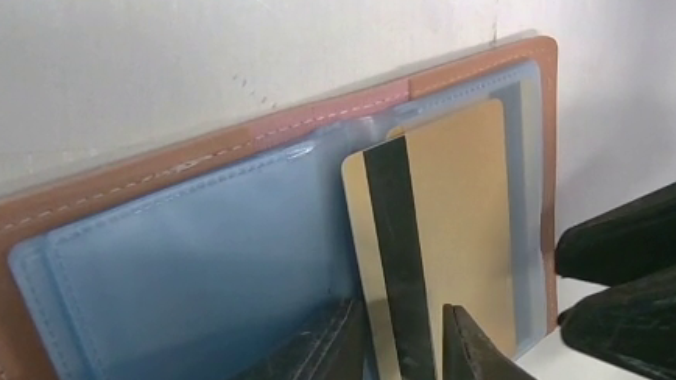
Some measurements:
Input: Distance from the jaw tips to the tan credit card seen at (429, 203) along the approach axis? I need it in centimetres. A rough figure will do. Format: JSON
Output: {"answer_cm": 3}
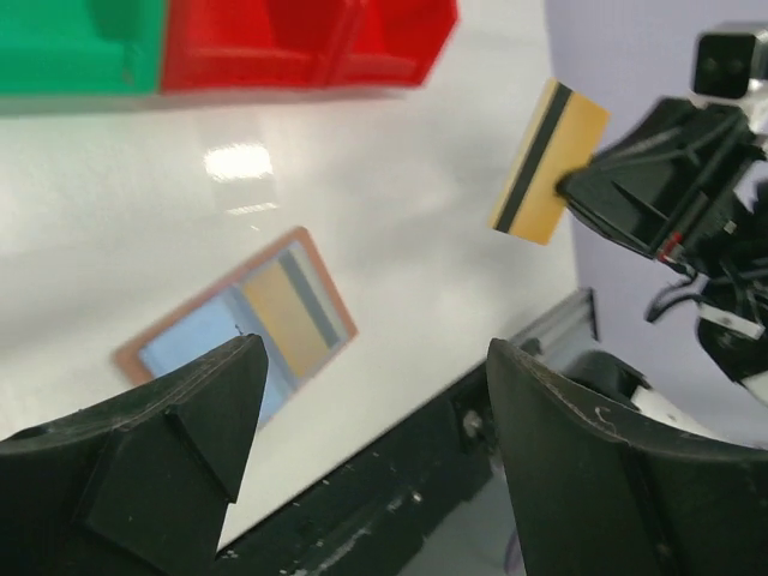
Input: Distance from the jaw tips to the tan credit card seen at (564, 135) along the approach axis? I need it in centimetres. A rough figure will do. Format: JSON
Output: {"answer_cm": 15}
